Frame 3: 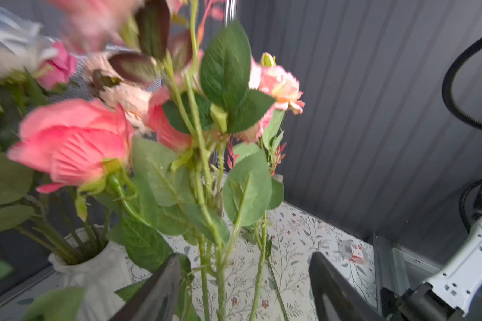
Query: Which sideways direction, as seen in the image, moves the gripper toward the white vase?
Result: left
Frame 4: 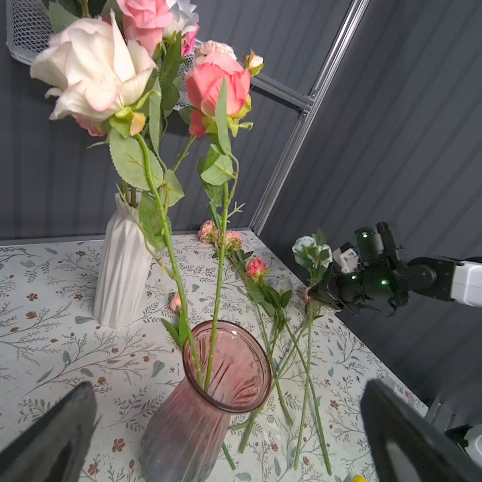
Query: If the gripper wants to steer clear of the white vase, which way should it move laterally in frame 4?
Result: right
